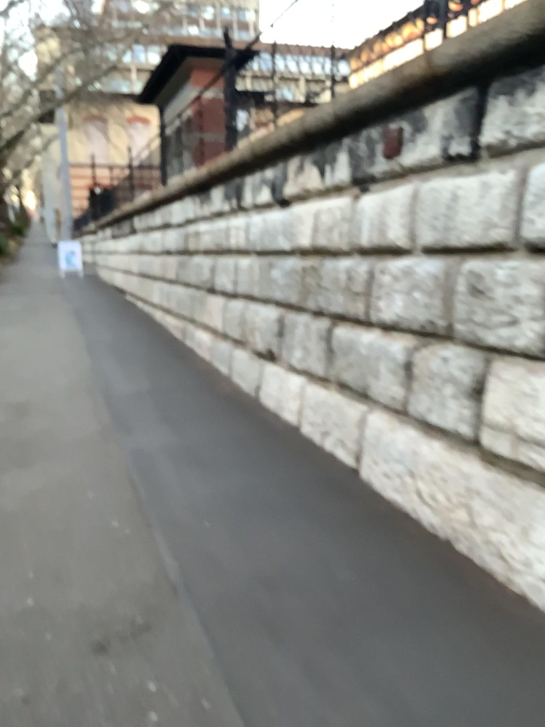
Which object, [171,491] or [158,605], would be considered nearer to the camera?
[158,605]

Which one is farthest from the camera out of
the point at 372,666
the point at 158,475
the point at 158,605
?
the point at 158,475

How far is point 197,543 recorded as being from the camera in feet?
11.2

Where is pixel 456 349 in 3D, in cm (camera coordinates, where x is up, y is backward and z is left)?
(7, -355, -92)

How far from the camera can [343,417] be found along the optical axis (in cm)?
486

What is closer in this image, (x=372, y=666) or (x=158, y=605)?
(x=372, y=666)

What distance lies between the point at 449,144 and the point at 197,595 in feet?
8.37

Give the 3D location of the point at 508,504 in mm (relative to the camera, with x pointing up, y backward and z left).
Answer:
(-611, -3046, -1019)

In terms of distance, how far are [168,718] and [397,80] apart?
11.2ft

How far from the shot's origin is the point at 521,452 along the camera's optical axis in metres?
3.01

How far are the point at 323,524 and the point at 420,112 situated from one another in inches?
91.5

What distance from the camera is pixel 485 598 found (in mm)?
2911

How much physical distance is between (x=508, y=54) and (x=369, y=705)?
272 cm

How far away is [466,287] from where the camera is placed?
3.44 meters

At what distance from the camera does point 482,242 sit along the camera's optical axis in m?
3.35

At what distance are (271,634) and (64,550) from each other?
4.19 ft

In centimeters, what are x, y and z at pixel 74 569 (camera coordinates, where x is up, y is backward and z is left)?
(-94, -318, 91)

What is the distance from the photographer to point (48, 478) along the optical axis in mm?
4422

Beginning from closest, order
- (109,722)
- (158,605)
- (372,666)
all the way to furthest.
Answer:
(109,722) → (372,666) → (158,605)

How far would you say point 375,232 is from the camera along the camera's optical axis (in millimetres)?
4452

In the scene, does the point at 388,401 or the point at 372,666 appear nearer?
the point at 372,666

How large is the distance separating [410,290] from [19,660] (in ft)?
8.83

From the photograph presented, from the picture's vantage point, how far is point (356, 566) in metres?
3.19
